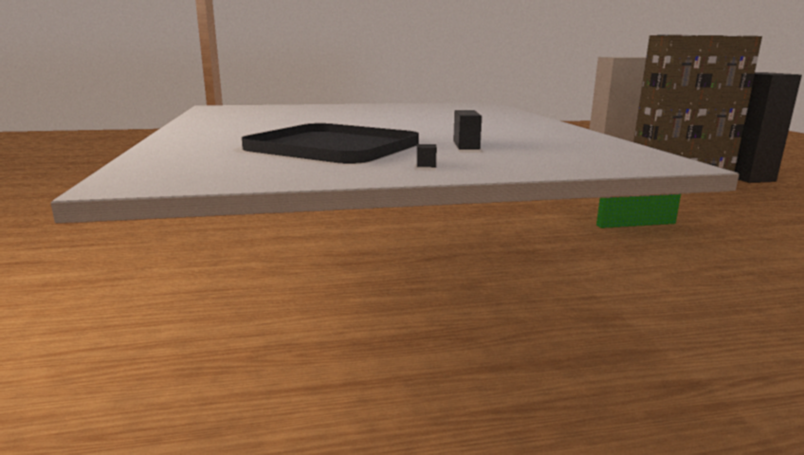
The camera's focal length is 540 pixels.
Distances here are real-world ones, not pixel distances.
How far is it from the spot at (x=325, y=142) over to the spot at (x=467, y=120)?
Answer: Around 28 cm.
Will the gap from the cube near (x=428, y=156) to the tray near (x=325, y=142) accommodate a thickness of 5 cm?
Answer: Yes.
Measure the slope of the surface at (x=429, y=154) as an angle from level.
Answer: Around 90 degrees.
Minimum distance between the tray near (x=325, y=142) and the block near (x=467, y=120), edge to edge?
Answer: Around 7 cm.
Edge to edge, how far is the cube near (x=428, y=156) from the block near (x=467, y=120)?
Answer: Around 13 cm.
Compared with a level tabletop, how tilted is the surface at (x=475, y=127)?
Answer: Around 90 degrees.
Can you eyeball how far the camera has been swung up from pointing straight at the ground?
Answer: Around 71 degrees.
